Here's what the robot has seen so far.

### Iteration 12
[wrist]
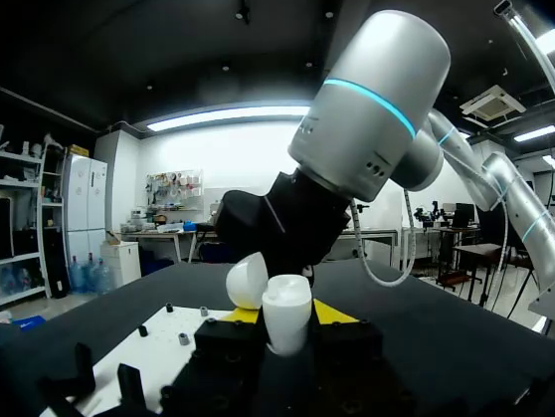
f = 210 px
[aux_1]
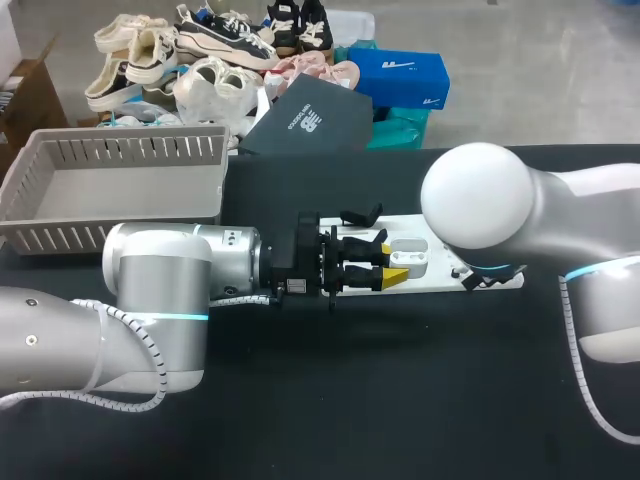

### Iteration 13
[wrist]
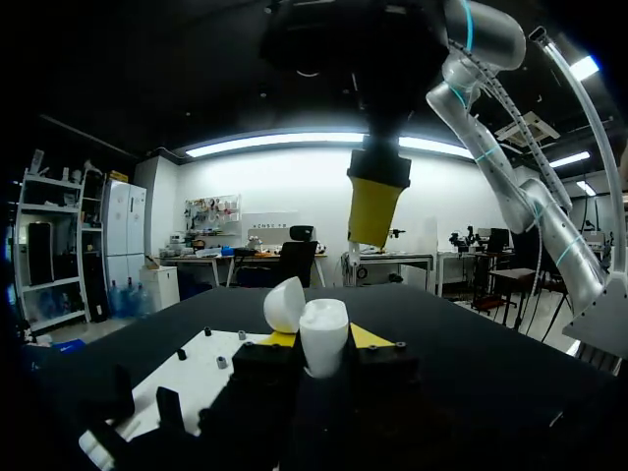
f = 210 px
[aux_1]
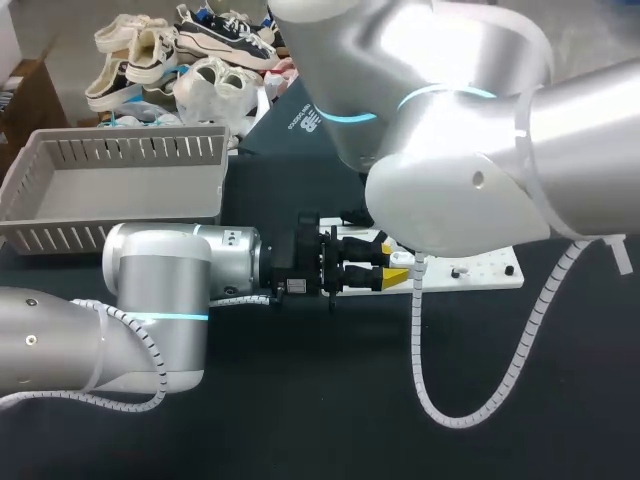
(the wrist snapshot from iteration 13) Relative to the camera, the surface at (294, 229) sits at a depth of 6.8 feet.
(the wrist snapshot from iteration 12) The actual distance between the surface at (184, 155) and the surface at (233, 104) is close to 4.0 feet.
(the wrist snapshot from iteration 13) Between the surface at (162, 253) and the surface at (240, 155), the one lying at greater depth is the surface at (240, 155).
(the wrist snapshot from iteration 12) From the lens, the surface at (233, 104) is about 9.1 feet away.
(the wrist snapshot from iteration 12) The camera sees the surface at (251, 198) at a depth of 0.6 feet.
